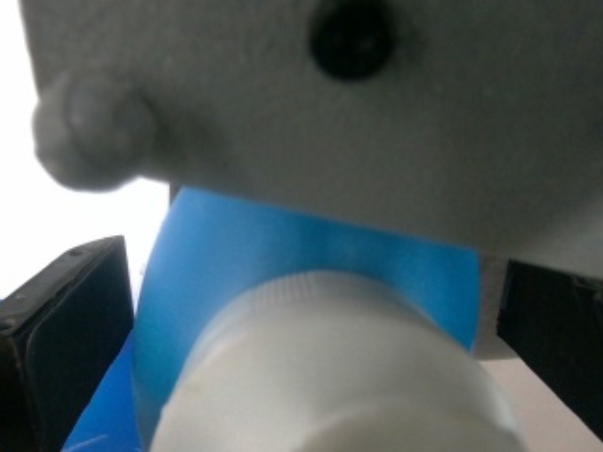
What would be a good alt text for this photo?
A close-up from a gripper camera shows a blue object with a white ribbed cap beneath a grey surface.
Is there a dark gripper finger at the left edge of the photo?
Yes, there is.
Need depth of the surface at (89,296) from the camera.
9.7 cm.
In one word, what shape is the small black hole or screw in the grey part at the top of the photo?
Round
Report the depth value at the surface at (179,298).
9.3 cm.
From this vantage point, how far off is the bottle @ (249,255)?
8.6 cm.
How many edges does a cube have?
Twelve edges
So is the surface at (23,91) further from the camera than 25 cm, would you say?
Yes.
